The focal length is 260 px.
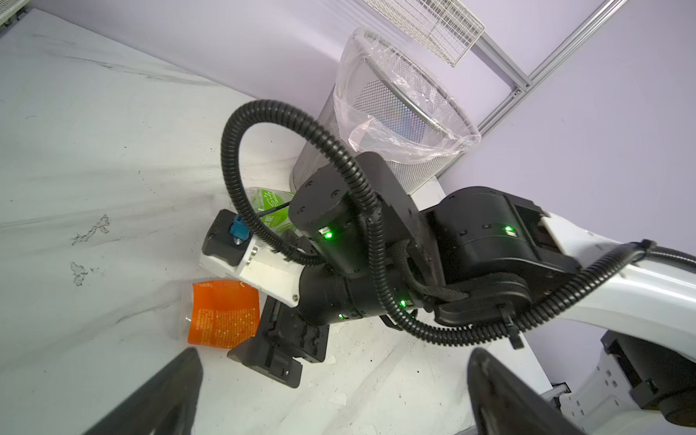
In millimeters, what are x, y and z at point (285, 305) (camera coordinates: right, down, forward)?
(-56, 73, 233)

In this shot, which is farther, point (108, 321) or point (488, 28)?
point (488, 28)

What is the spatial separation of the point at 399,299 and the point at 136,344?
0.286 metres

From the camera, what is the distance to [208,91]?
569 mm

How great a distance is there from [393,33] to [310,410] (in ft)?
2.471

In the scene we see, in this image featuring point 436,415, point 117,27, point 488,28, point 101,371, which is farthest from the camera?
point 488,28

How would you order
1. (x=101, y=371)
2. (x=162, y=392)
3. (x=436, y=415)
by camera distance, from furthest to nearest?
(x=436, y=415) → (x=101, y=371) → (x=162, y=392)

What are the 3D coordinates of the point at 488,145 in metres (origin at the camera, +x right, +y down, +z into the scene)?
(0.505, -0.245, 0.975)

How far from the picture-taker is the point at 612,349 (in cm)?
31.5

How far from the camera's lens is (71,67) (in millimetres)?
409

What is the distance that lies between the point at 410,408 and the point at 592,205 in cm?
70.4

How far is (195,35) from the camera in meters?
0.553

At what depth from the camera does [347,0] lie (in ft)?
1.909

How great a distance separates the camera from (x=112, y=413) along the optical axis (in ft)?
0.210

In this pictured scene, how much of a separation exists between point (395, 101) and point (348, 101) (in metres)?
0.068

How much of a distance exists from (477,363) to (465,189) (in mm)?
143

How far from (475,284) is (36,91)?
1.955 feet

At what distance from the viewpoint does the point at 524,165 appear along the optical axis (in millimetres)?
873

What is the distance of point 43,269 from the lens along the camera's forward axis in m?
0.263

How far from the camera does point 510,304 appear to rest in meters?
0.159

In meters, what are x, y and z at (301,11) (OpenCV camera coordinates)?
(-0.104, -0.425, 0.574)

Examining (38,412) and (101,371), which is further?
(101,371)

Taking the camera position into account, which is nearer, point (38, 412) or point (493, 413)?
point (493, 413)
